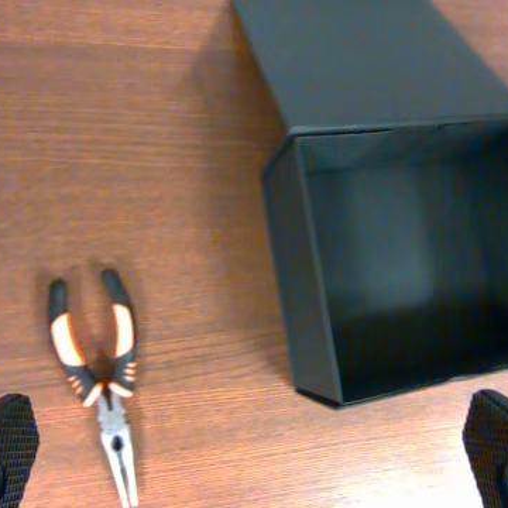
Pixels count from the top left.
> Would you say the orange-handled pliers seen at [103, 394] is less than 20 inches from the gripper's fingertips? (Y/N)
Y.
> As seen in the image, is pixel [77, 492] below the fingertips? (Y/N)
Y.
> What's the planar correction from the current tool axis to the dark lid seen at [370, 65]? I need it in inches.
Right by 3.7 inches, up by 1.9 inches.
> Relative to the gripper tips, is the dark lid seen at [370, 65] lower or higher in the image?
Higher.
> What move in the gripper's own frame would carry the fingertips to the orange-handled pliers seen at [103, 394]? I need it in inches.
Left by 4.1 inches, down by 6.1 inches, forward by 6.7 inches.
